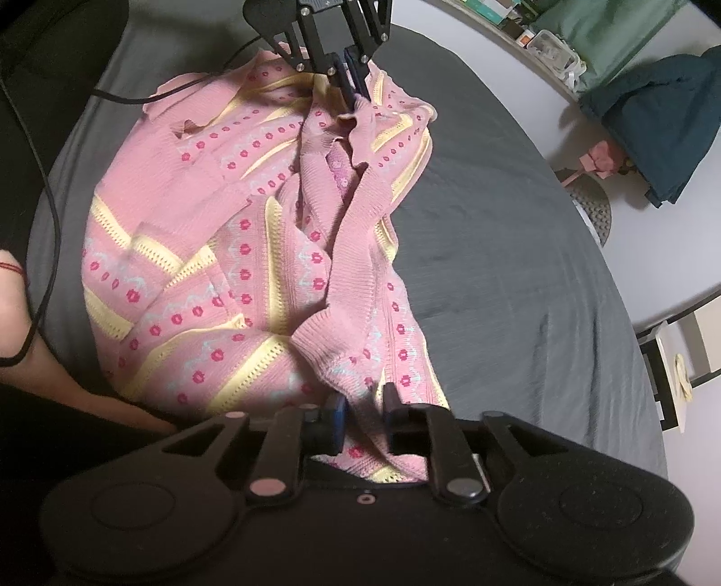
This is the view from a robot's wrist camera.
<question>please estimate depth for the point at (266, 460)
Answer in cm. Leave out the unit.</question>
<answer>6</answer>
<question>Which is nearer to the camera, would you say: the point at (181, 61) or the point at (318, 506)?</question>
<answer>point at (318, 506)</answer>
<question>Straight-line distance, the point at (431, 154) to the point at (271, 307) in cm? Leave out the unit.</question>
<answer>26</answer>
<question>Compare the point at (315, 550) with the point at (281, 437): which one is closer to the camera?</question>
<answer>point at (315, 550)</answer>
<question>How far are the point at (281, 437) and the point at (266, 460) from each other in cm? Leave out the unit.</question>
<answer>1</answer>
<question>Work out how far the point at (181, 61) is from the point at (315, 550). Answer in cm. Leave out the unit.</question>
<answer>38</answer>
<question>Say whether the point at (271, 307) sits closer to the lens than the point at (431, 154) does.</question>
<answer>yep</answer>
